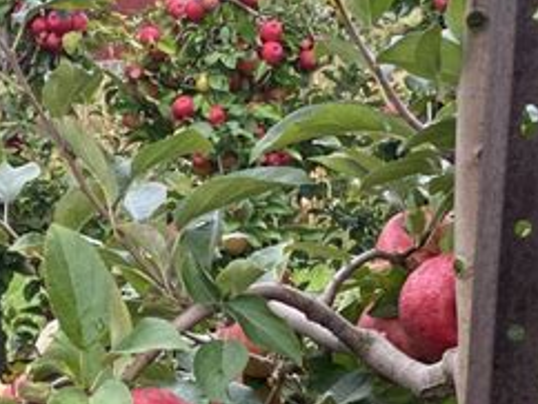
Say the depth of point x=221, y=285. Give it in inches. Just the number. -> 43.3
Find out if the green leaf located at x=332, y=125 is farther than 80 inches from the camera
(yes/no) -> no
How long would a straight line from point x=110, y=311 to the green leaf located at x=332, y=125 be in inches? Just the number. -> 8.6
Point x=76, y=269 and point x=72, y=327: distance in inches? Just the number. -> 1.3
